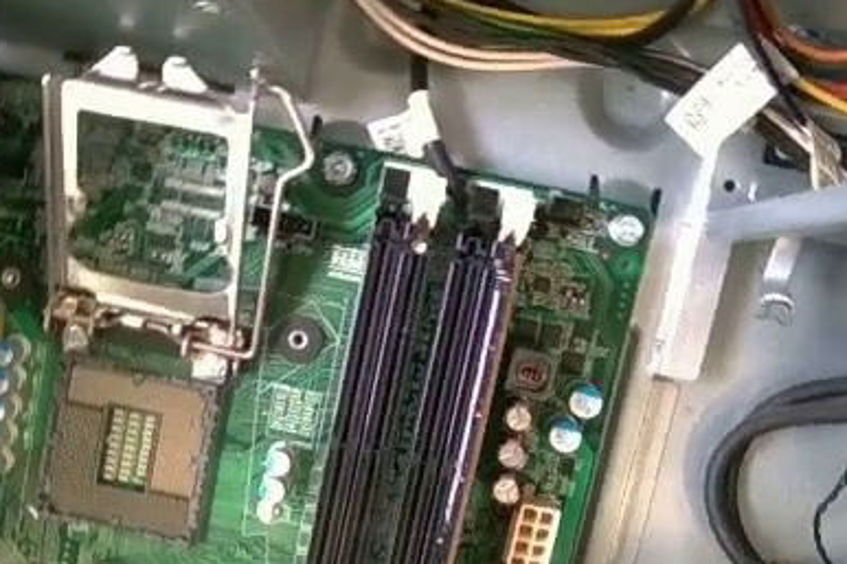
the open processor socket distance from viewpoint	222mm
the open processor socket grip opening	40mm
